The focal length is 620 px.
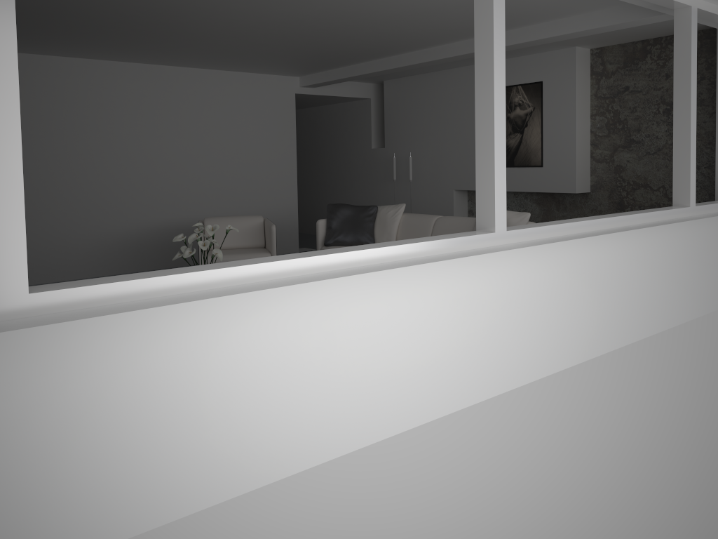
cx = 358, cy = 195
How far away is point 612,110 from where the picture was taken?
685cm

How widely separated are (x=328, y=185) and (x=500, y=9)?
26.3 ft

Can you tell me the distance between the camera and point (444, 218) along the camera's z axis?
20.2ft

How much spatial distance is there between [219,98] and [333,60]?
1.65m

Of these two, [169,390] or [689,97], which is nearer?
[169,390]

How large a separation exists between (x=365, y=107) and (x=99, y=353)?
804cm

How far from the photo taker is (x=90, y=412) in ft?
6.55

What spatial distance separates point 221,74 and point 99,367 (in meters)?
6.48

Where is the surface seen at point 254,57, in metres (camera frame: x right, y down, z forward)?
(-1.21, -1.59, 7.13)

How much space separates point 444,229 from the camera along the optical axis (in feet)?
19.9

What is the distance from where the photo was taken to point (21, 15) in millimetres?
4990

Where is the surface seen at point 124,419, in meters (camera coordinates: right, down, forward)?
(-0.78, 0.75, 2.06)

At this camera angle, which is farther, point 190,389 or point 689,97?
point 689,97

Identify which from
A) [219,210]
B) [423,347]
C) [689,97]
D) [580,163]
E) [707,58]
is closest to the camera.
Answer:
[423,347]

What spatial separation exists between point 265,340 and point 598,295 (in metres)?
2.40

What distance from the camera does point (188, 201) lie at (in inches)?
308

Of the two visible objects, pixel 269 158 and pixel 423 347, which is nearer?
pixel 423 347

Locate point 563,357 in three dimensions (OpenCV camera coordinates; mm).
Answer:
(1216, 964, 3674)

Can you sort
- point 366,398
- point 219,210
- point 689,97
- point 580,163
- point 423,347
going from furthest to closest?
point 219,210 → point 580,163 → point 689,97 → point 423,347 → point 366,398

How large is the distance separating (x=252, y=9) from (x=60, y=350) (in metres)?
3.61

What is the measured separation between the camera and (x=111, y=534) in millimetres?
2051

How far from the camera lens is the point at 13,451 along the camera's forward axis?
1.86 meters

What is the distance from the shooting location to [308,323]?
2522 mm
